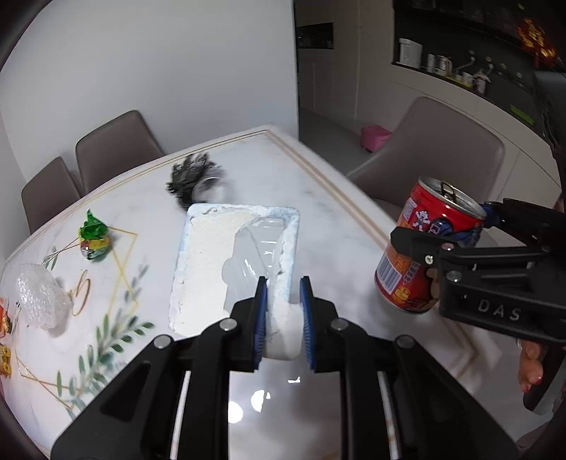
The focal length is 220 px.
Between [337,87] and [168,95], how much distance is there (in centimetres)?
214.4

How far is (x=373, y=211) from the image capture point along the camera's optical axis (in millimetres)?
343

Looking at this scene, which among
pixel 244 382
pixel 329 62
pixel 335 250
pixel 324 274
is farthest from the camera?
pixel 329 62

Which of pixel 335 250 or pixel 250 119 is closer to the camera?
pixel 335 250

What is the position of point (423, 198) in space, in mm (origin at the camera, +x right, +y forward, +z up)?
(89, 117, 20)

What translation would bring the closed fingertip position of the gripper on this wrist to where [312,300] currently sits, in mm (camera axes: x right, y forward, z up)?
(13, -37, 3)

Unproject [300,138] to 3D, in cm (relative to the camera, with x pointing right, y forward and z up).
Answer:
(17.6, 221.7, 99.3)

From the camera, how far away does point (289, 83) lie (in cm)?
101.5

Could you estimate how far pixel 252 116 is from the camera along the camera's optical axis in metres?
1.07

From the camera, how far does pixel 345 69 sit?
74.88 inches

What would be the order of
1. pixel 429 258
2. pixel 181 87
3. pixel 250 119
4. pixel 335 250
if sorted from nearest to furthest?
1. pixel 429 258
2. pixel 335 250
3. pixel 181 87
4. pixel 250 119

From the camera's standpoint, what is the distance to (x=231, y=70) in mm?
844

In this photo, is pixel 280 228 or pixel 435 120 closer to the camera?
pixel 280 228

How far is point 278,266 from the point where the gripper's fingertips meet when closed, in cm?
2.6

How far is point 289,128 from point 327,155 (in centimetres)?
78.6

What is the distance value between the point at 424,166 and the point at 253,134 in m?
0.56

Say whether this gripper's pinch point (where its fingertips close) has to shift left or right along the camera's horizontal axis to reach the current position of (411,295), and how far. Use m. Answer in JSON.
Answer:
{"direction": "right", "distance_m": 0.092}

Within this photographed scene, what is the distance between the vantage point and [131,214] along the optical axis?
381mm

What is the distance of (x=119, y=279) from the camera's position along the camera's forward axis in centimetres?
27.3

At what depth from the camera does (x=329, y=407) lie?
160mm

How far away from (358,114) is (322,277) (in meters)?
2.43

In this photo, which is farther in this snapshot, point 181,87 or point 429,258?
point 181,87

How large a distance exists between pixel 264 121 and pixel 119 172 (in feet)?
2.69

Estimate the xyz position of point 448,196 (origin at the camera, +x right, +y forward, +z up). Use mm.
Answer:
(117, 121, 24)

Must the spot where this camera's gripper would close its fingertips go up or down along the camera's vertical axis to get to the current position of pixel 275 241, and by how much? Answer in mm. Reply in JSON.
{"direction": "up", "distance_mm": 29}

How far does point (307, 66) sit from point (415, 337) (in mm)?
3324

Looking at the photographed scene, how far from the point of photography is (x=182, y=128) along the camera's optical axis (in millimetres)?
935
